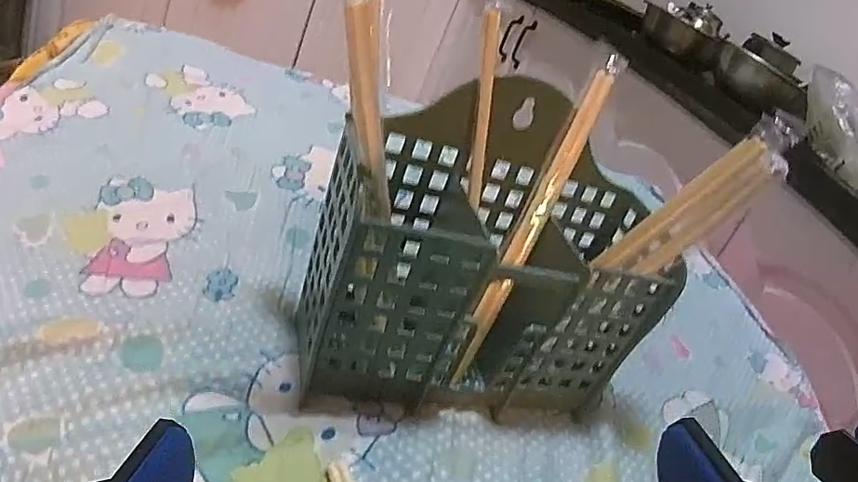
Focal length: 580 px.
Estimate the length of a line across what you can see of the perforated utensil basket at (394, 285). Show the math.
Physical span: about 17.5 cm
Edge pixels: (484, 408), (502, 78)
Span in pixels = sqrt((502 - 484)^2 + (408 - 78)^2) = 330 px
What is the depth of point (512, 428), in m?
0.307
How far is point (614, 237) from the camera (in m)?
0.332
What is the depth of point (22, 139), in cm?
34.0
